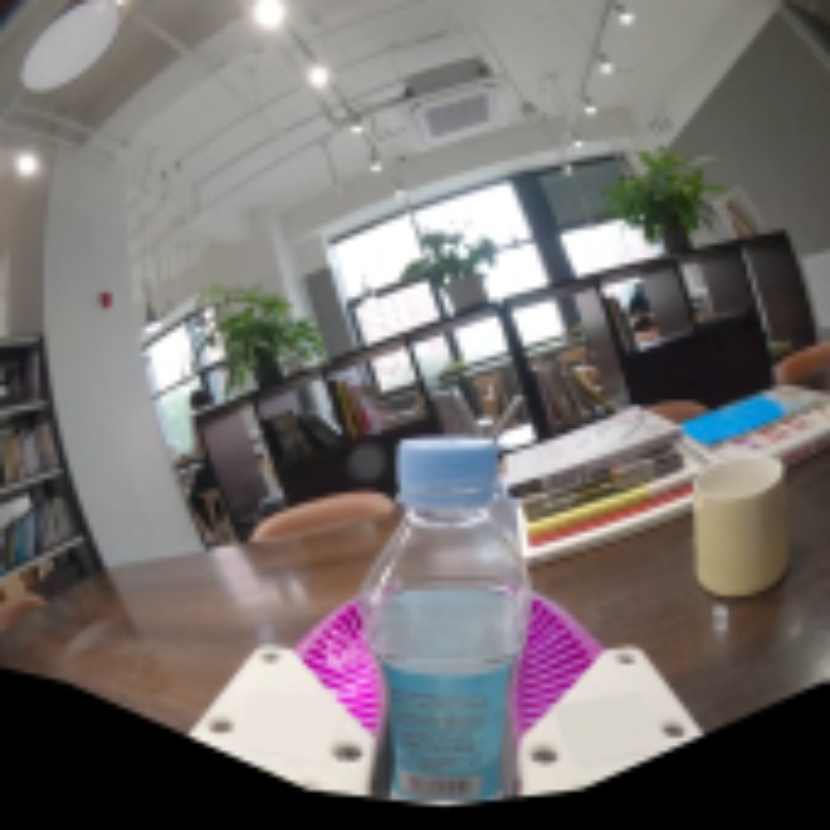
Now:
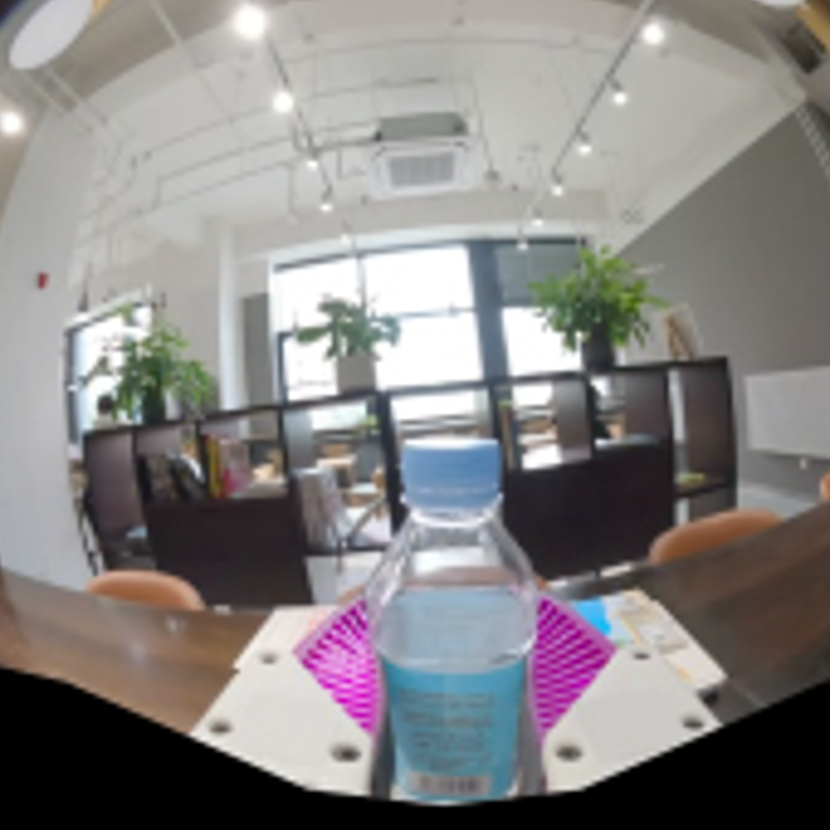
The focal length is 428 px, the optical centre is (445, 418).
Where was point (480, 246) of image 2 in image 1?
[525, 179]
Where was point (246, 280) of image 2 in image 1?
[304, 259]
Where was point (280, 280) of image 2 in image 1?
[338, 252]
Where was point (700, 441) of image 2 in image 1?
[779, 311]
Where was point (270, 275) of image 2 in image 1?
[327, 249]
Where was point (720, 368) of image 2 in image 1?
[781, 241]
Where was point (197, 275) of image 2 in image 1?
[255, 266]
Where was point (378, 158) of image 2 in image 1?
[414, 113]
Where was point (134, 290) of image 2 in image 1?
[193, 296]
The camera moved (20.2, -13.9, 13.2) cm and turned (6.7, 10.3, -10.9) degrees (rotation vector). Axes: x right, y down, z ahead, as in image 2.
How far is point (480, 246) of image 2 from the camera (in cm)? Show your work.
In image 1: (525, 179)
Lens distortion: too large to triangulate
Depth ≈ 593.7 cm
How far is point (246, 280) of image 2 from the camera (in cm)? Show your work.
In image 1: (304, 259)
Lens distortion: too large to triangulate
Depth ≈ 565.3 cm
